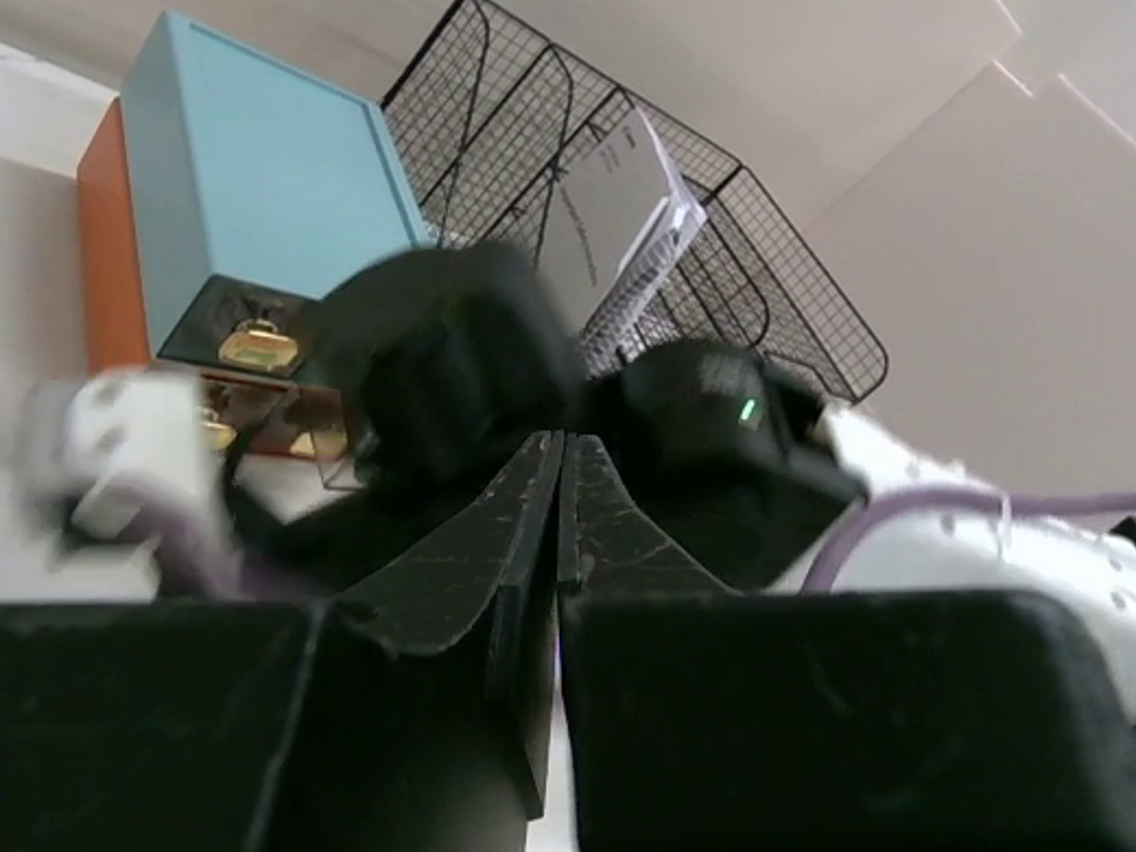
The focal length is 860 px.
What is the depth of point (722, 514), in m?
0.26
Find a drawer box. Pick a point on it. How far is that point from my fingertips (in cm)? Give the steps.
Where the fingertips would meet: pixel (557, 450), depth ≈ 14.9 cm
Drawer box: pixel (267, 180), depth ≈ 48.8 cm
Forward = object depth - fingertip depth = 48.8 - 14.9 = 33.9 cm
Right of the fingertips ≈ -18.0 cm
Down from the fingertips ≈ -11.8 cm
Straight-line distance = √(forward² + right² + down²) = √(33.9² + (-18.0)² + (-11.8)²) = 40.2 cm
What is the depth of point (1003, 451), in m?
0.91
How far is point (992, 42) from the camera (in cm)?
100.1
